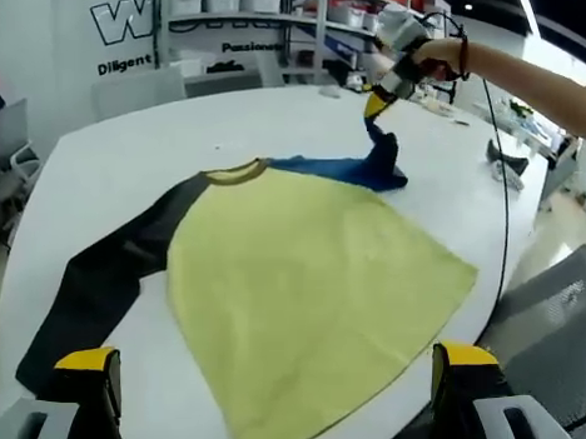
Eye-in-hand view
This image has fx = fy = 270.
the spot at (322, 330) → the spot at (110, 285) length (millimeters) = 249
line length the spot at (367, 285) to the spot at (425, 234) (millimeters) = 157
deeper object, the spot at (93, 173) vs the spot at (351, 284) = spot at (93, 173)
